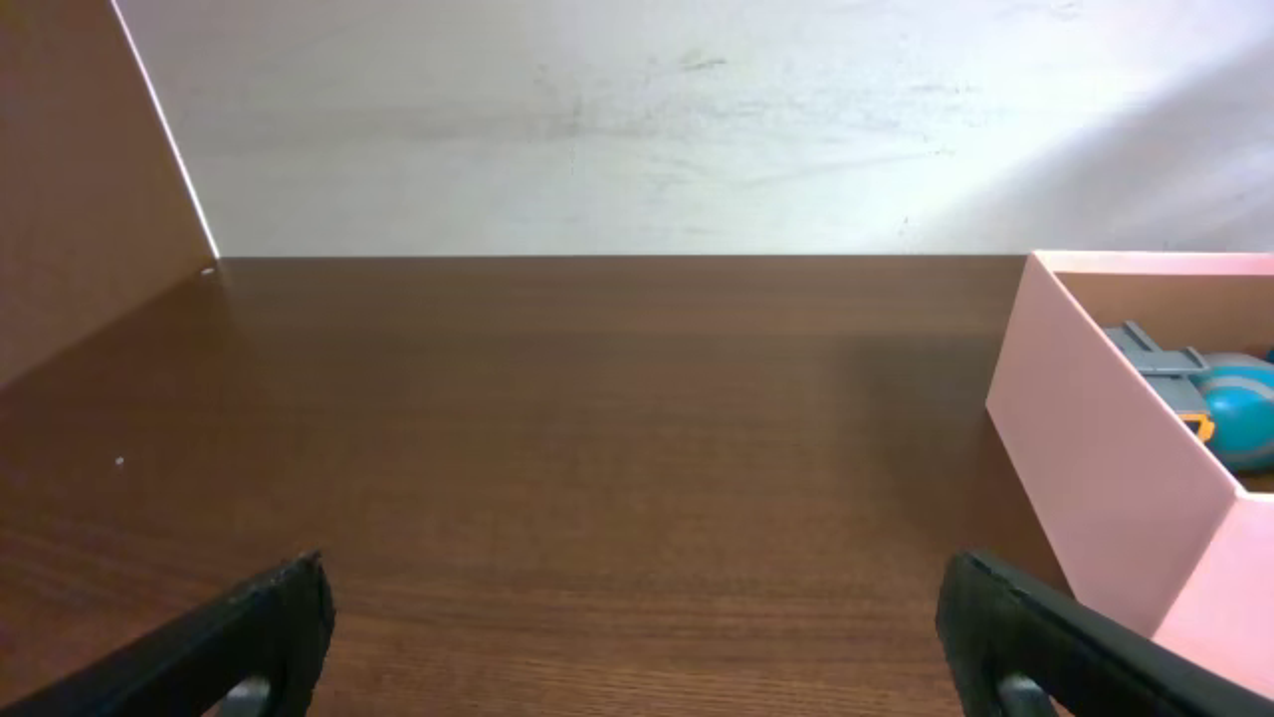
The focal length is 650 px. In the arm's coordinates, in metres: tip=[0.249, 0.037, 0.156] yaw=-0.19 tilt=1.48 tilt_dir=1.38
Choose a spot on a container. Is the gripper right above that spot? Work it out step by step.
Container: at (1105, 459)
Going straight down, the gripper lands: below the image
Error right in the image ≈ 0.188 m
Error up in the image ≈ 0.141 m
Image right, in the arm's axes = (cos(yaw), sin(yaw)) = (cos(-0.19), sin(-0.19)) = (0.982, -0.189)
Image up, in the arm's axes = (-sin(yaw), cos(yaw)) = (0.189, 0.982)
Move = error right * image right + error up * image up = 0.188 * (0.982, -0.189) + 0.141 * (0.189, 0.982) = (0.211, 0.103) m
Target = tip + move = (0.249, 0.037) + (0.211, 0.103) = (0.460, 0.140) m
Length of the move = sqrt(0.211^2 + 0.103^2) = 0.235 m
Lined up (within 0.02 m)? 0.235 >= 0.02, so no
